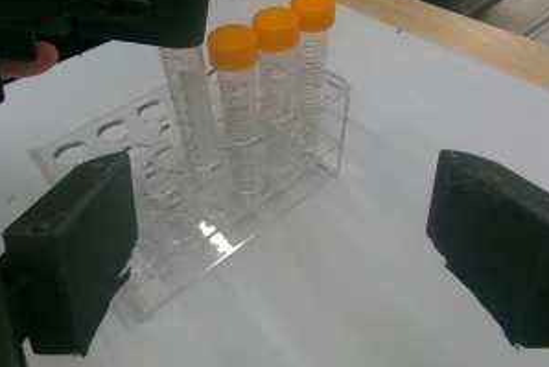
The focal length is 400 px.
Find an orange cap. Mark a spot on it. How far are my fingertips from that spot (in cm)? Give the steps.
Where the fingertips would meet: pixel (285, 202), depth ~ 11.2 cm
Orange cap: pixel (312, 2), depth ~ 17.9 cm
Ahead = object depth - fingertip depth = 17.9 - 11.2 = 6.7 cm
Right of the fingertips ~ 1.7 cm
Down from the fingertips ~ -8.5 cm
Straight-line distance = sqrt(ahead**2 + right**2 + down**2) = sqrt(6.7**2 + 1.7**2 + (-8.5)**2) = 11.0 cm
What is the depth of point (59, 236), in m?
0.064
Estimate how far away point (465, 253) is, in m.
0.076
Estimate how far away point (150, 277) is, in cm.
20.2
